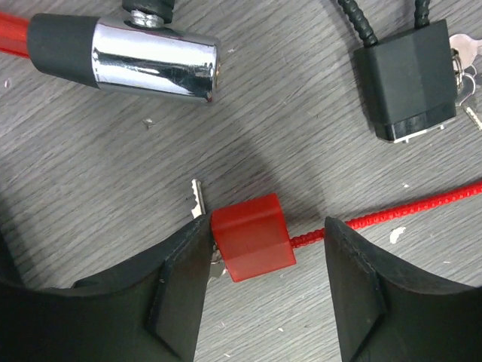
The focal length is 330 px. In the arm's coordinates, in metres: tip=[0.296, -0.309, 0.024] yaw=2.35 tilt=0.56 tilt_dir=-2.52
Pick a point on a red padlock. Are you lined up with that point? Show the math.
Red padlock: pixel (250, 231)
Spot straight below the gripper: (266, 222)
Error right in the picture ≈ -0.009 m
Error up in the picture ≈ 0.003 m
Picture right, in the arm's axes = (cos(yaw), sin(yaw)) = (cos(2.35), sin(2.35)) = (-0.703, 0.711)
Picture up, in the arm's axes = (-sin(yaw), cos(yaw)) = (-0.711, -0.703)
Move = error right · picture right + error up · picture up = -0.009 · (-0.703, 0.711) + 0.003 · (-0.711, -0.703) = (0.004, -0.009) m
Target = tip + move = (0.296, -0.309) + (0.004, -0.009) = (0.300, -0.318) m
Length of the move = √(0.004² + (-0.009)²) = 0.010 m
Lined up (within 0.02 m)? 0.010 < 0.02, so yes
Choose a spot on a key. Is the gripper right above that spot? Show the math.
Key: pixel (471, 48)
Spot straight below the gripper: (266, 222)
Error right in the picture ≈ 0.087 m
Error up in the picture ≈ 0.076 m
Picture right, in the arm's axes = (cos(yaw), sin(yaw)) = (cos(2.35), sin(2.35)) = (-0.703, 0.711)
Picture up, in the arm's axes = (-sin(yaw), cos(yaw)) = (-0.711, -0.703)
Move = error right · picture right + error up · picture up = 0.087 · (-0.703, 0.711) + 0.076 · (-0.711, -0.703) = (-0.115, 0.008) m
Target = tip + move = (0.296, -0.309) + (-0.115, 0.008) = (0.181, -0.301) m
Length of the move = √((-0.115)² + 0.008²) = 0.115 m
Lined up (within 0.02 m)? 0.115 ≥ 0.02, so no
